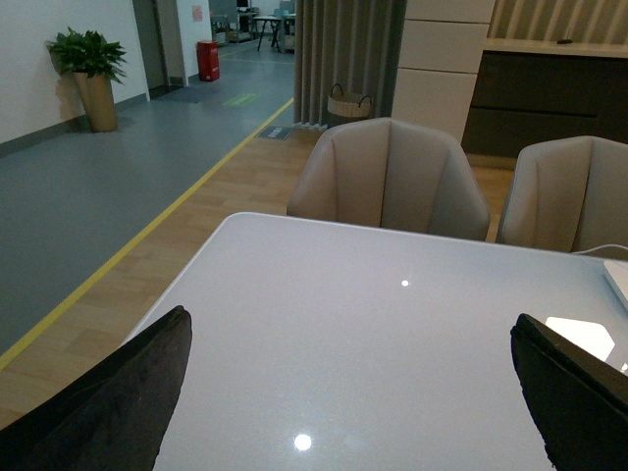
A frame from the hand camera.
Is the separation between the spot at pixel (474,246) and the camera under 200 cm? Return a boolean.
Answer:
true
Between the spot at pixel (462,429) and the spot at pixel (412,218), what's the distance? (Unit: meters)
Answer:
0.513 m
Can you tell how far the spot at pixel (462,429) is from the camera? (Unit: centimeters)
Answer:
Looks like 44.3 cm.
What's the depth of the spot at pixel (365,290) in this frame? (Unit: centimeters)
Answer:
Maybe 65.9 cm.
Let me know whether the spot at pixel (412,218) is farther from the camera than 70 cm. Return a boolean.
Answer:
true
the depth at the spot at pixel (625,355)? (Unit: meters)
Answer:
That's 0.556 m.
